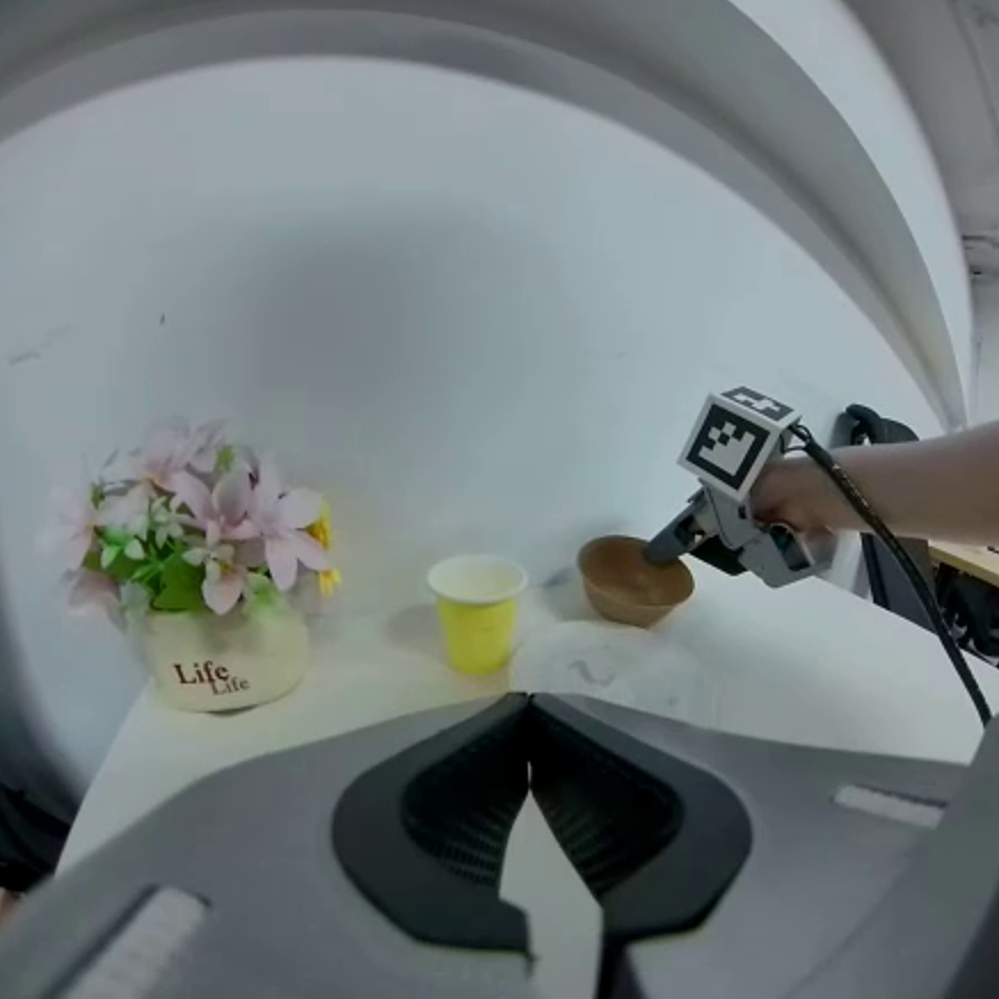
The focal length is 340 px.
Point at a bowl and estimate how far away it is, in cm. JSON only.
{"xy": [629, 579], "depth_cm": 37.1}
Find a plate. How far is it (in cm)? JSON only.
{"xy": [595, 675], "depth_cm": 25.6}
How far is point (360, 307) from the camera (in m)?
0.25
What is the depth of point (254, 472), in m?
0.18
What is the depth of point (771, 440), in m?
0.21
